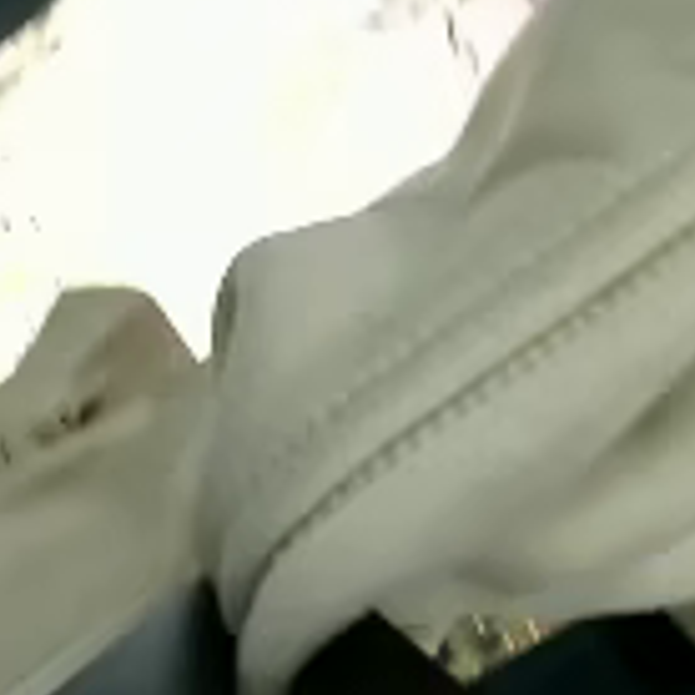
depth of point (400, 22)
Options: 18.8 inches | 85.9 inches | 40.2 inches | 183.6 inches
18.8 inches
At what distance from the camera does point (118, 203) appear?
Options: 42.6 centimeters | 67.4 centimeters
42.6 centimeters
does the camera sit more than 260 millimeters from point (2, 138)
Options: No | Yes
Yes
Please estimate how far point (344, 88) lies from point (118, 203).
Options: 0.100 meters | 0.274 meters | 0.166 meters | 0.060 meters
0.100 meters
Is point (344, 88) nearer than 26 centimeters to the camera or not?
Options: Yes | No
No
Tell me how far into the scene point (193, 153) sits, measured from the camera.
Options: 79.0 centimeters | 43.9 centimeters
43.9 centimeters
